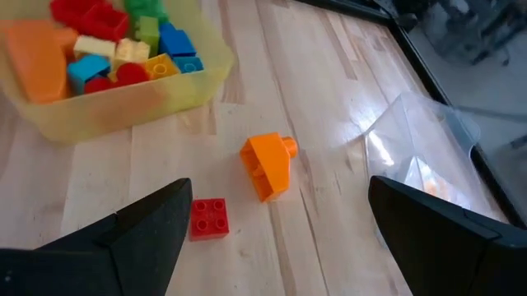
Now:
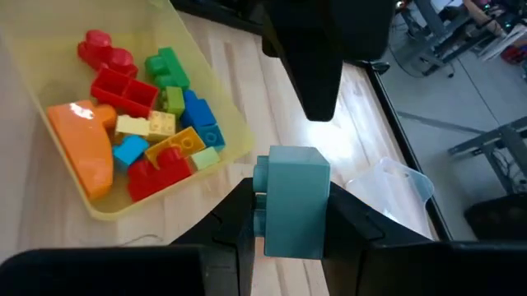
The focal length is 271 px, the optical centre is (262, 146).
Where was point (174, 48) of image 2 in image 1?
out of view
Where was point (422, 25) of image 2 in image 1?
[464, 11]
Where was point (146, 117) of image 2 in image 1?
[112, 40]
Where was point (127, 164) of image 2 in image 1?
[83, 79]
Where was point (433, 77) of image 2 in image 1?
[483, 66]
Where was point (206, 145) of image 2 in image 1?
[181, 72]
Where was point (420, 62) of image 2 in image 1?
[465, 51]
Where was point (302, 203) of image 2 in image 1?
moved
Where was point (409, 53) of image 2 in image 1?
[451, 41]
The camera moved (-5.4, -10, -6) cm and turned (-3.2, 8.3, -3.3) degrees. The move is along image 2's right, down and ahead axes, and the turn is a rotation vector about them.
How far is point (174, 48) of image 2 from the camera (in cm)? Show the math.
In image 1: out of view, so can't triangulate
Estimated depth: about 37.4 cm
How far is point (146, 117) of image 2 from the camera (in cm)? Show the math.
In image 1: (112, 40)
Lens distortion: small
Corrected for the turn = (112, 40) rotated by (3.2, -8.3, 3.3) degrees = (59, 0)
Disparity in y = 0 - 117 = -117 px
Pixels from centre = 0 - 146 = -146 px
Depth = (focal length * move down - pixels from centre * move ahead) / disparity = (271 * (-10) - (-146) * (-6)) / (-117) = (-2710 - 876) / (-117) = -3586 / (-117) = 30.6 cm
